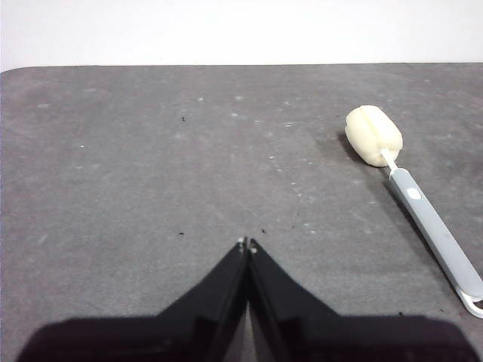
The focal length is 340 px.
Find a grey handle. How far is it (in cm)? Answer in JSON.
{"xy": [458, 268], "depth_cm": 26.1}
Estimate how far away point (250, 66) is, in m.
0.727
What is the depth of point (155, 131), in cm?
46.1
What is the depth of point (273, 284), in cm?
9.4
